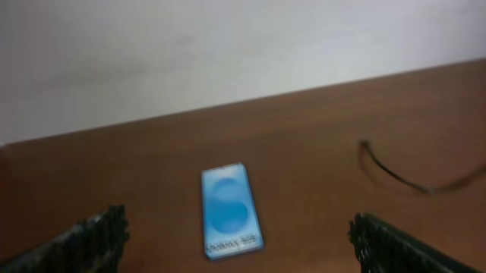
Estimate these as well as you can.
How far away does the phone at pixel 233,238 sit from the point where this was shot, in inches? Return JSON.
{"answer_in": 12.7}
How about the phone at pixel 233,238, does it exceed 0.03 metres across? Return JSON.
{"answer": true}
